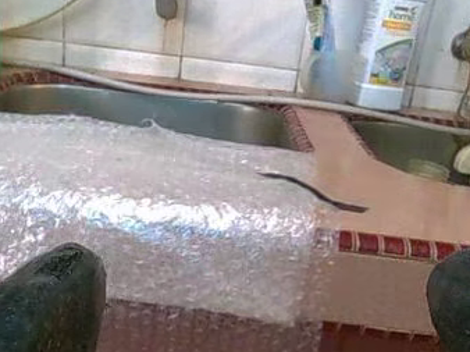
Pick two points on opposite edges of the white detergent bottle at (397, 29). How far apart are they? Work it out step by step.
Physical span ~ 7.8 cm
Edges: (365, 21), (416, 34)
Apparent span = sqrt((416 - 365)**2 + (34 - 21)**2) = 53 px
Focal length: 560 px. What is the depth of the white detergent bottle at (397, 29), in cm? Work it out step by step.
Depth = focal length * physical span / apparent span = 560 * 7.8 / 53 = 82.4 cm
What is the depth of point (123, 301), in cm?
40.6
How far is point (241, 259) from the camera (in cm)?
40.0
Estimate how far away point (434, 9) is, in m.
0.88
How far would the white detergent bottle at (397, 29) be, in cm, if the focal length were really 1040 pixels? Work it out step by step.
Depth = focal length * physical span / apparent span = 1040 * 7.8 / 53 = 153.1 cm
